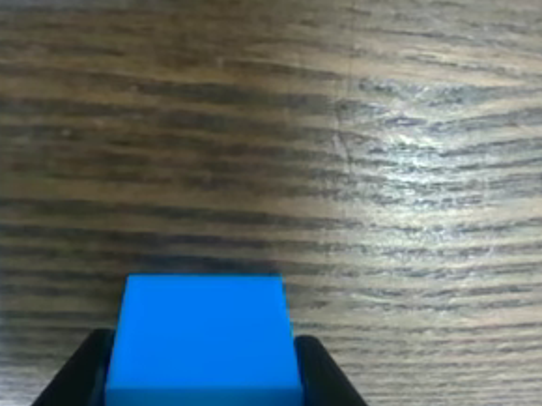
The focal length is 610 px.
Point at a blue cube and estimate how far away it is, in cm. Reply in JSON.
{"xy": [206, 390], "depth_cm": 7.6}
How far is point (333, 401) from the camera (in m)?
0.074
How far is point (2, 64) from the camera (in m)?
0.088
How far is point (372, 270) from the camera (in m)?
0.101
